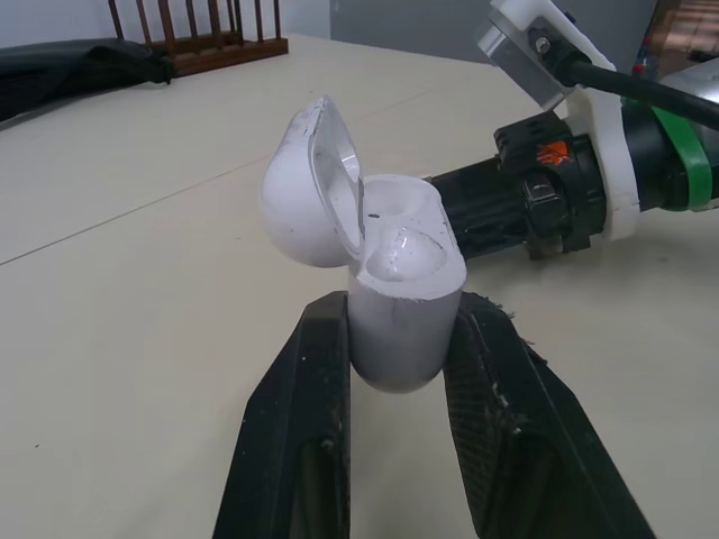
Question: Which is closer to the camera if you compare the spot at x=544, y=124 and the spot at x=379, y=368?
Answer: the spot at x=379, y=368

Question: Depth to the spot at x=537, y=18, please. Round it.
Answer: 15 centimeters

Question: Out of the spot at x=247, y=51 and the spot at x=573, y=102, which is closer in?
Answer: the spot at x=573, y=102

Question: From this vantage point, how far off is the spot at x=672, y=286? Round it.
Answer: 20 centimeters

